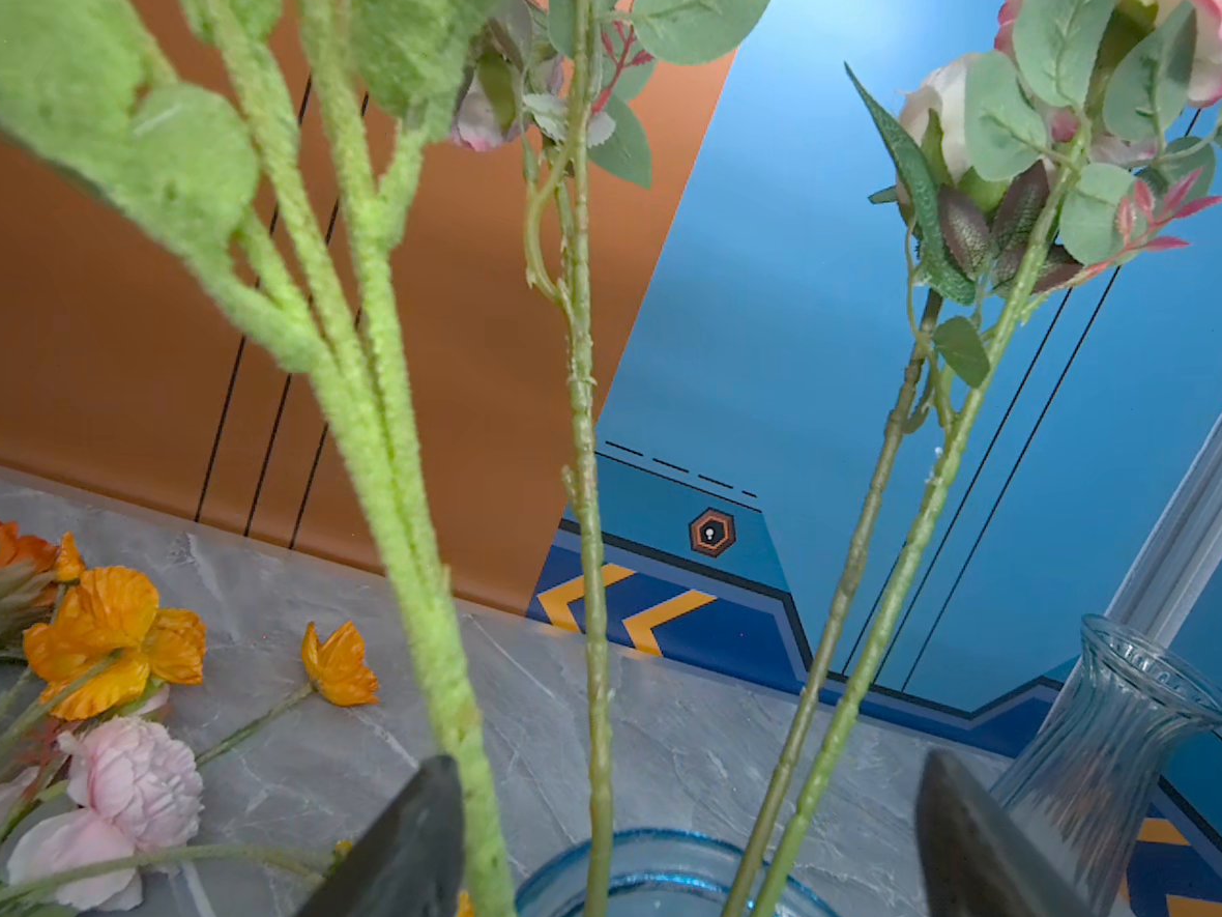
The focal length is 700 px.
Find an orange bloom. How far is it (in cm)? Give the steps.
Pixel: (112, 620)
Edges: (92, 569), (132, 698)
Size in pixels = √((132 - 92)² + (698 - 569)²) = 135 px
Actual size ≈ 6.0 cm
Distance from the camera = focal length · actual size / size in pixels = 700 · 6.0 / 135 = 31.1 cm
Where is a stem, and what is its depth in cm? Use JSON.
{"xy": [306, 688], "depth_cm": 43.5}
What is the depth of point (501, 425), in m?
0.59
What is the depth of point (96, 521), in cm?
49.3
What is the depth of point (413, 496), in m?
0.10
